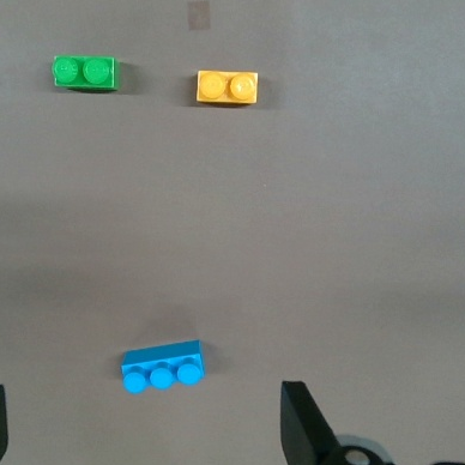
If the camera were level and pointing due south, would the green brick seen at x=77, y=72 be toward the west or east?

East.

Turning the picture a quarter turn clockwise, is the green brick seen at x=77, y=72 then above or below the block seen at x=164, y=366?

Above.

